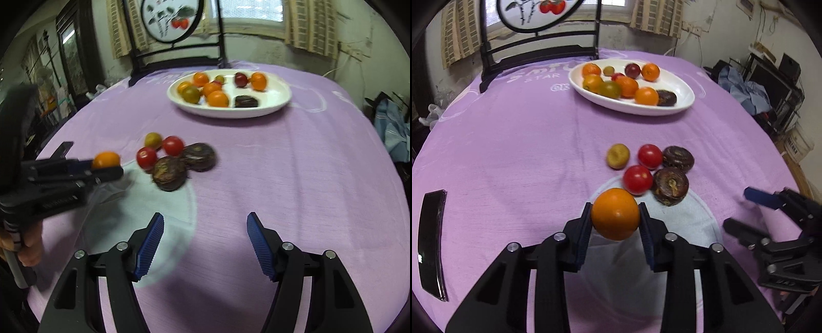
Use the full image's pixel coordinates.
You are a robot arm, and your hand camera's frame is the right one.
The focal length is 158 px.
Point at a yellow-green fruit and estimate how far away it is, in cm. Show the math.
Location: (618, 155)
Opposite edges: (613, 168), (622, 143)
Size in pixels = √((622 − 613)² + (168 − 143)²) = 27 px
Physical size ≈ 2.9 cm
Distance from the camera = focal length × physical size ÷ size in pixels = 158 × 2.9 ÷ 27 = 17.0 cm
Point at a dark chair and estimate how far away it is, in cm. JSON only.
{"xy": [540, 51], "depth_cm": 32.4}
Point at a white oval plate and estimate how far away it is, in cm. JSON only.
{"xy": [681, 108], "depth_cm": 21.7}
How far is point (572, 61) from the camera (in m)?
0.377
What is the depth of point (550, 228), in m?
0.132
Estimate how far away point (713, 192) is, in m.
0.174
